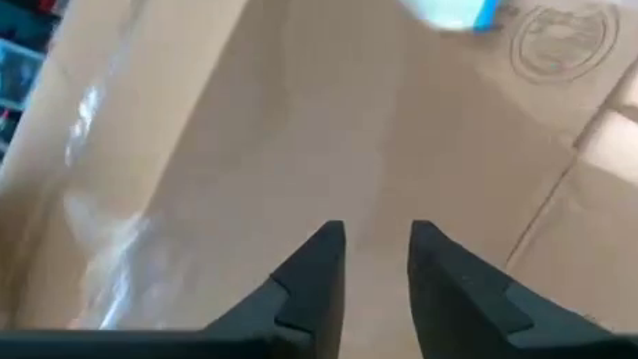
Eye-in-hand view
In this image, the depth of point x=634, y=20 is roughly 12 inches.
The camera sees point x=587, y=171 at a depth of 12 inches.
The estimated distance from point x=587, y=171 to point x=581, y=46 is 4 inches.
